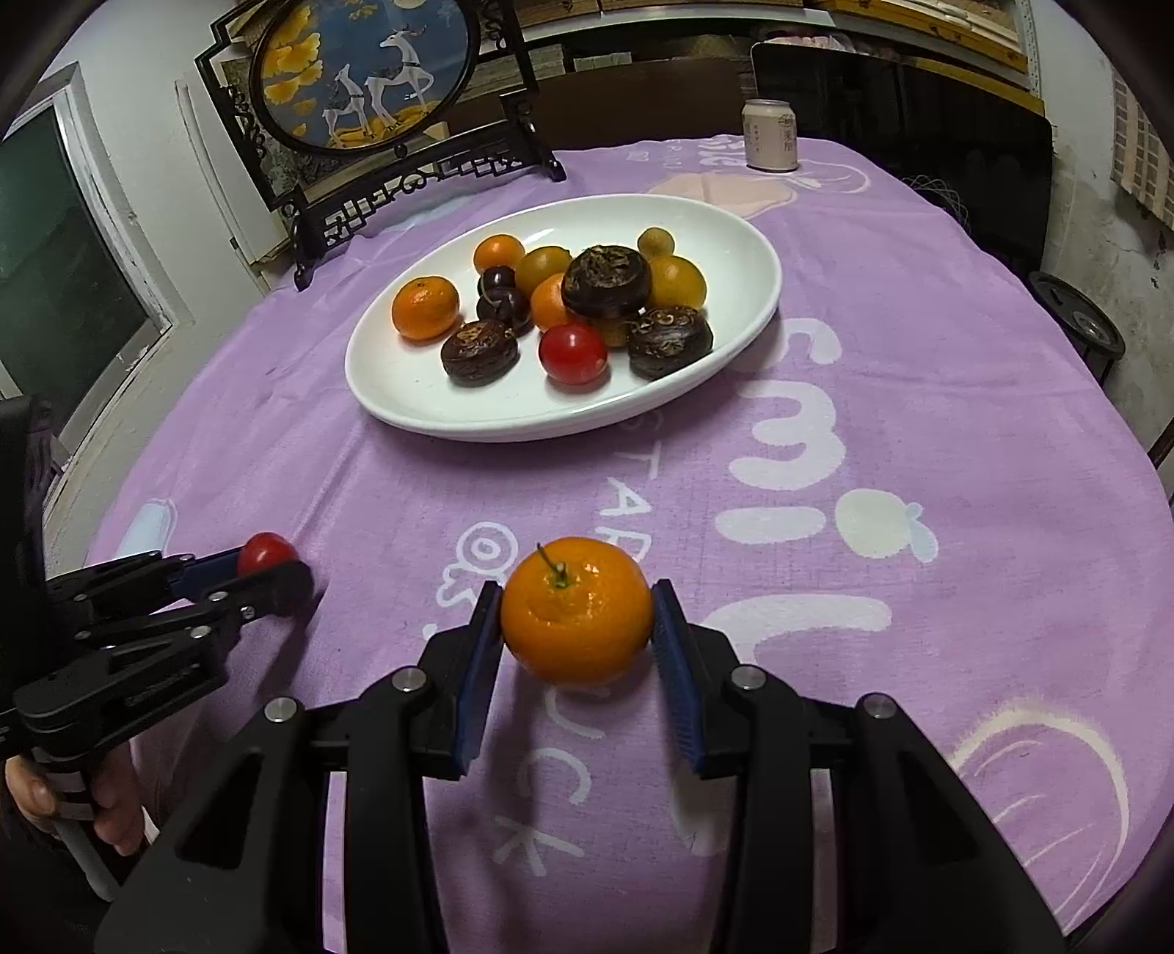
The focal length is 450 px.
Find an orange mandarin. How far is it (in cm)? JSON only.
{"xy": [578, 610], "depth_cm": 10.0}
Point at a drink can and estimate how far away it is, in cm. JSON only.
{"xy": [769, 134], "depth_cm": 36.5}
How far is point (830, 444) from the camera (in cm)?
16.5
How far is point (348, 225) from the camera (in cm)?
51.1
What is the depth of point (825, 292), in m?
0.23
